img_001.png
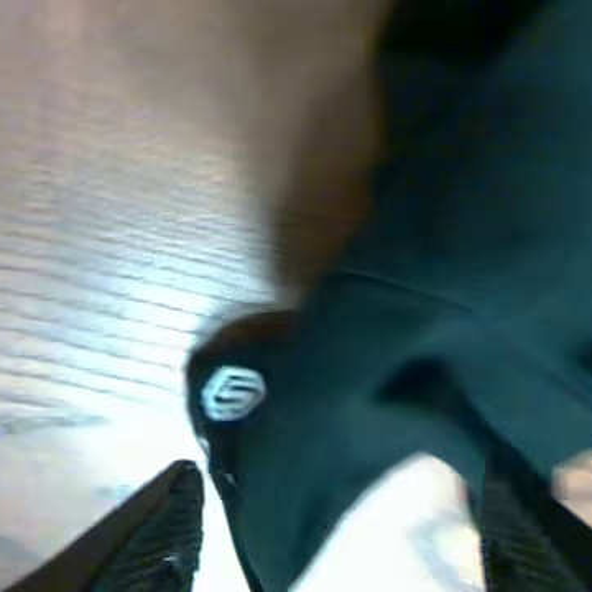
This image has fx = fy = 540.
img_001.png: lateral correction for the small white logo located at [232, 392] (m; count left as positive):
0.034
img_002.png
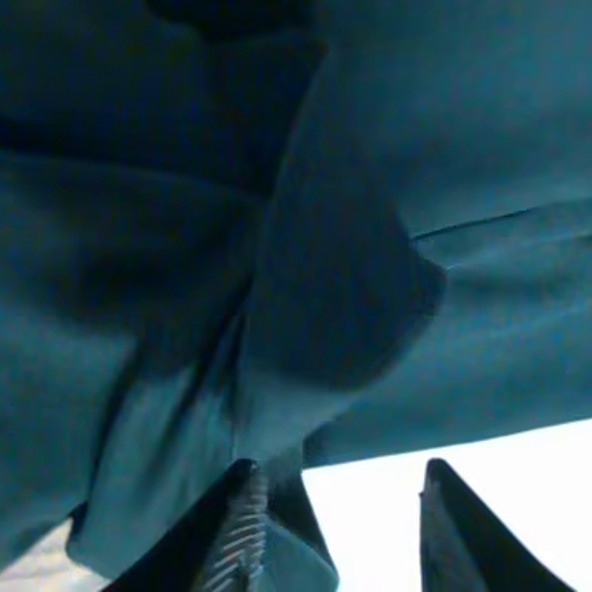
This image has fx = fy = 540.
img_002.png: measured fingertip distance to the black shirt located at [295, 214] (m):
0.088
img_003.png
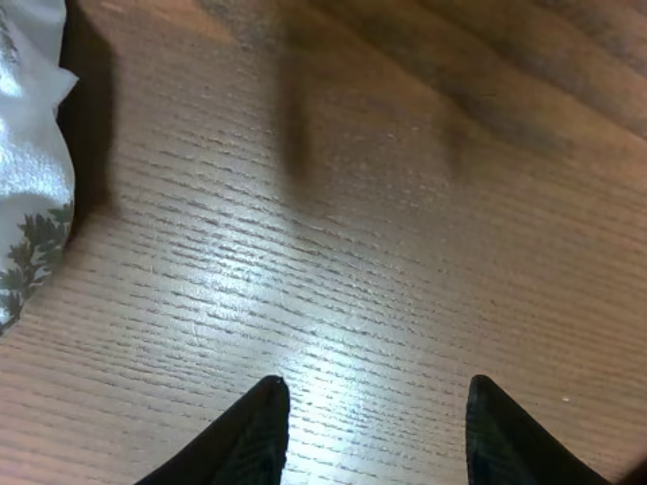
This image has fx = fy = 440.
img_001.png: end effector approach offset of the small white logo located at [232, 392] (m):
0.083
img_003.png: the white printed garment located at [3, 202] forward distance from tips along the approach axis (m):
0.018
